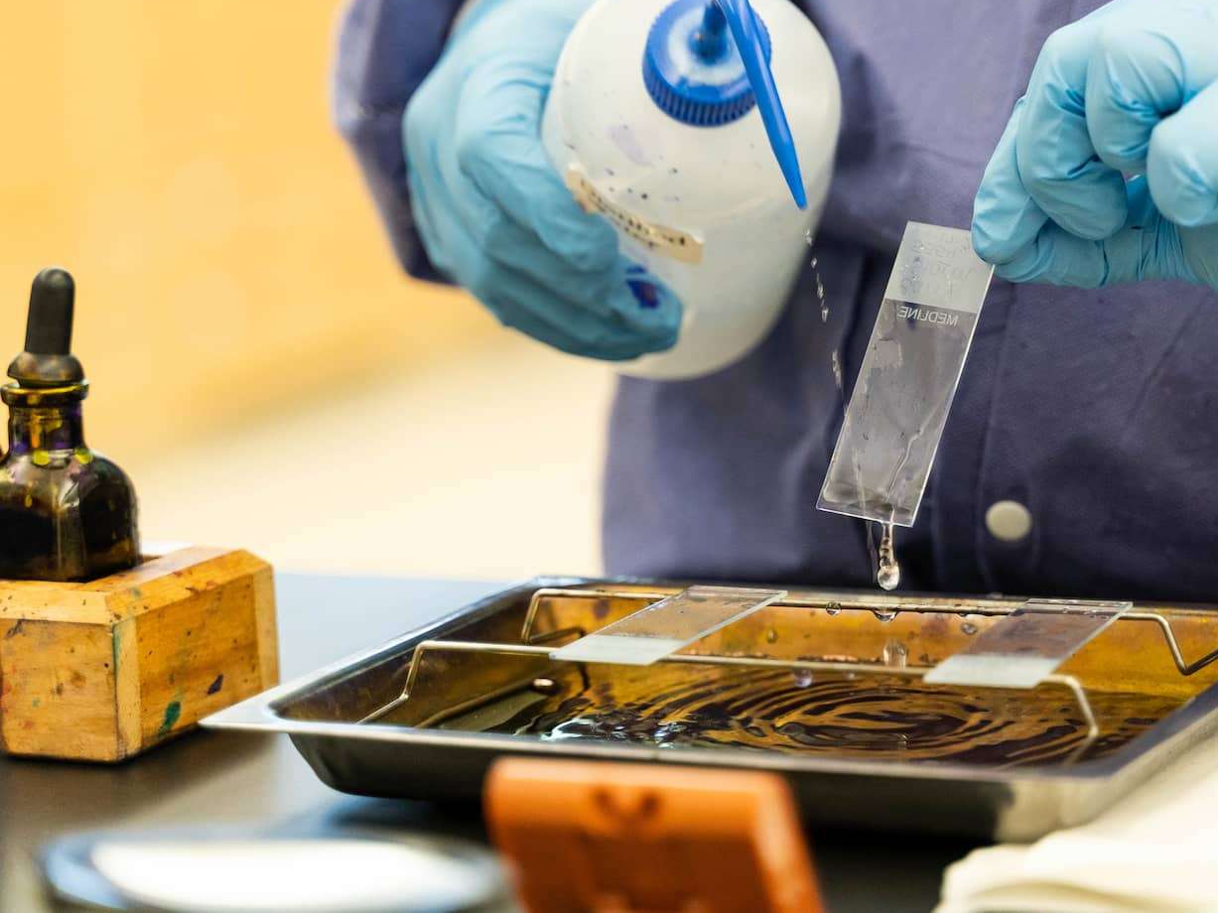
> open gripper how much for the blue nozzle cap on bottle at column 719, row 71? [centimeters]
around 3.6 cm
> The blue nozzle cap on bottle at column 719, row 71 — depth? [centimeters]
around 90.5 cm
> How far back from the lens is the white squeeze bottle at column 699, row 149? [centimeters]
around 91.1 cm
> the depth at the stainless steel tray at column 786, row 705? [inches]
around 33.5 in
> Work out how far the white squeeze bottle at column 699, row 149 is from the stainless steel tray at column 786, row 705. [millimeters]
around 157 mm
